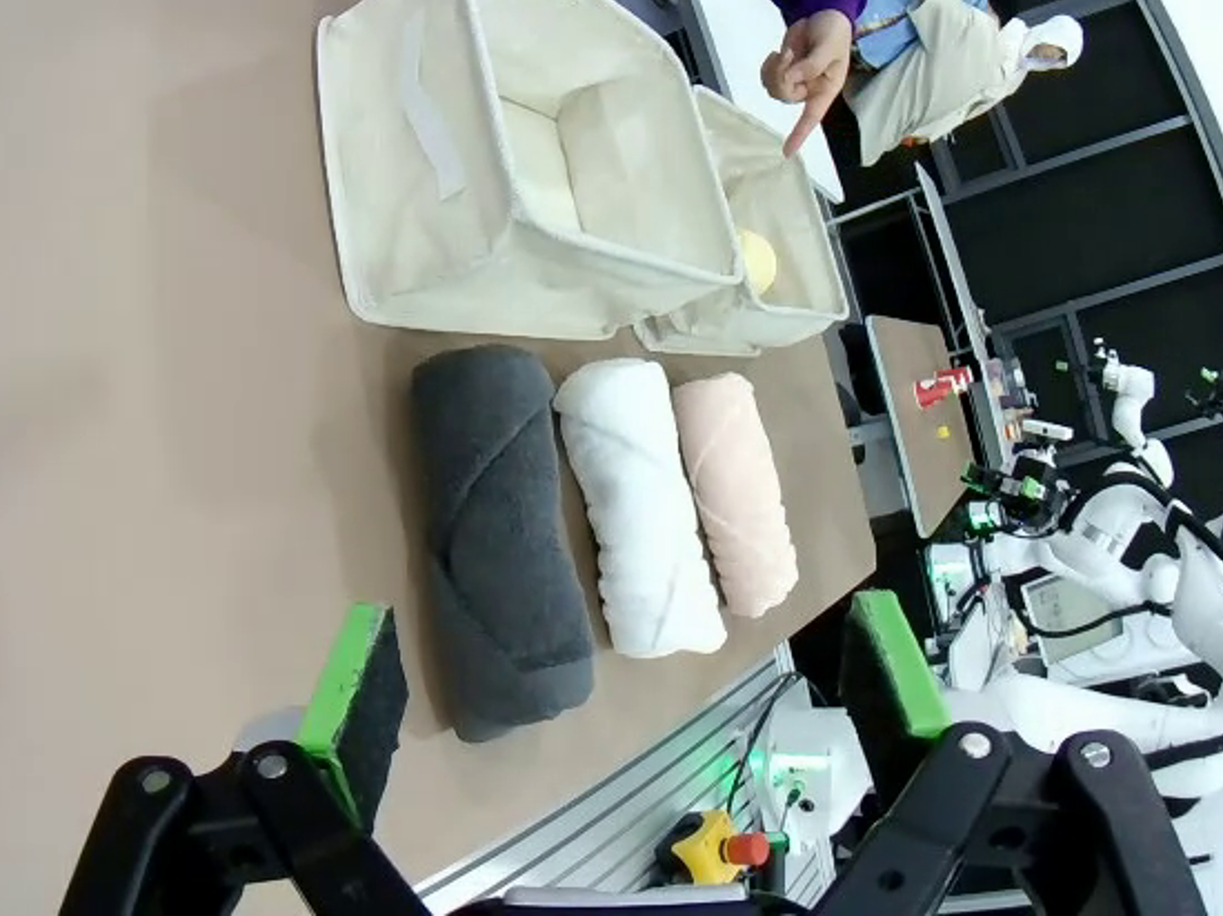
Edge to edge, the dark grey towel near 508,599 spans 72 mm.
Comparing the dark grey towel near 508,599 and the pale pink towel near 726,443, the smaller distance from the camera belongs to the dark grey towel.
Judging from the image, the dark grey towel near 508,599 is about 205 mm long.
